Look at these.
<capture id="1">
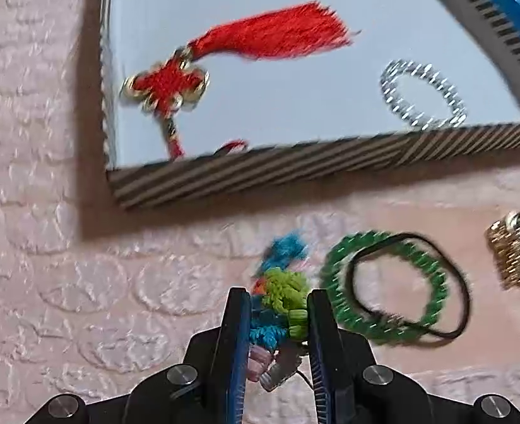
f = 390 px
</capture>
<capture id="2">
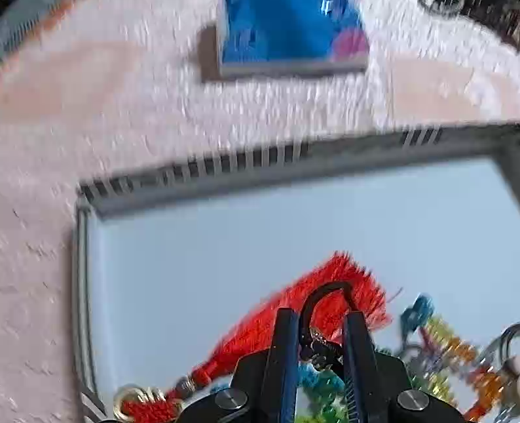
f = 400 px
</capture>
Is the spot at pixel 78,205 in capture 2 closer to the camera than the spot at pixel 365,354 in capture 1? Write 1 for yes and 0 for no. 0
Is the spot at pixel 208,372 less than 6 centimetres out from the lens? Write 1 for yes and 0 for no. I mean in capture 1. 0
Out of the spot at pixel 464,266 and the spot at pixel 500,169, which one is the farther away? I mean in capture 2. the spot at pixel 500,169
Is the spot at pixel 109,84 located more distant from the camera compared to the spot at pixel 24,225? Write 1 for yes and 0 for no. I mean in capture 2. 1
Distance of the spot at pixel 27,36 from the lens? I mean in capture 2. roughly 39.3 centimetres
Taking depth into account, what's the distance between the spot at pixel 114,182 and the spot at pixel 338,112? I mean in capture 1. roughly 13.9 centimetres
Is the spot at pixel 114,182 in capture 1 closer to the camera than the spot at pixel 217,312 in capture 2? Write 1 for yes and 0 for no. 1
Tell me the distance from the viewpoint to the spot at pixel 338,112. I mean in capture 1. roughly 22.8 centimetres
